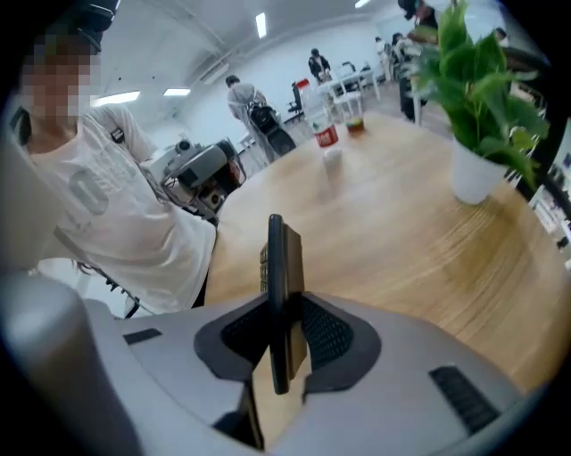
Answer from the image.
1. At what distance from the camera does the spot at pixel (333, 228) appear?
Around 25.5 centimetres
2. Distance between the spot at pixel (365, 163) and the spot at pixel (232, 296) please
Around 47.0 centimetres
3. Depth estimate for the spot at pixel (377, 248), please.
Around 19.4 centimetres
4. distance from camera to the spot at pixel (232, 296)?
Around 29.4 centimetres
